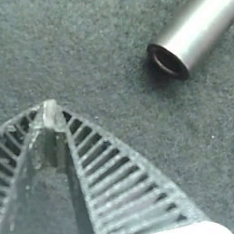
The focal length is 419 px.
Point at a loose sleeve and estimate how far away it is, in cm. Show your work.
Location: (196, 27)
Opposite edges: (178, 12), (214, 43)
Apparent size = sqrt((214 - 178)**2 + (43 - 12)**2) = 48 px
True size ~ 1.5 cm
Distance = focal length * true size / apparent size = 419 * 1.5 / 48 = 13.1 cm
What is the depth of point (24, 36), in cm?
14.3
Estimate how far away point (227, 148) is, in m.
0.14
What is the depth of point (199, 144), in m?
0.14
